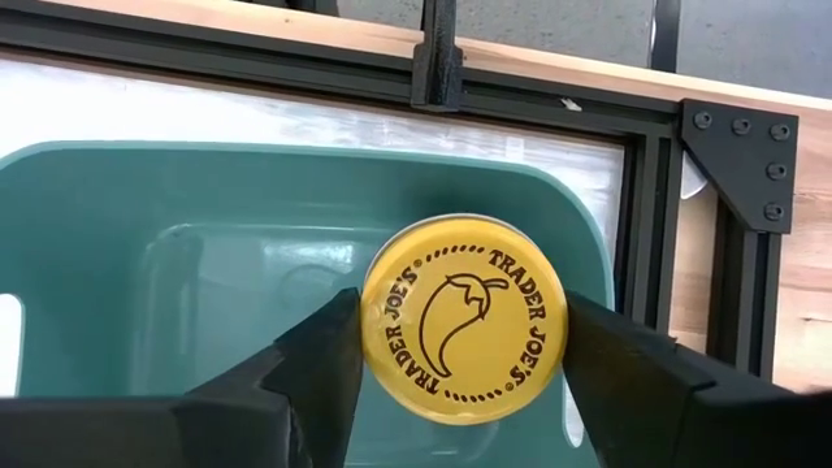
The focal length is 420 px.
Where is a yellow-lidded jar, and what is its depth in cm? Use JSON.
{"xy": [463, 319], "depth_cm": 9.8}
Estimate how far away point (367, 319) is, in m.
0.10
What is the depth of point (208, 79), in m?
0.21
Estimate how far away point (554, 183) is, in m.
0.14
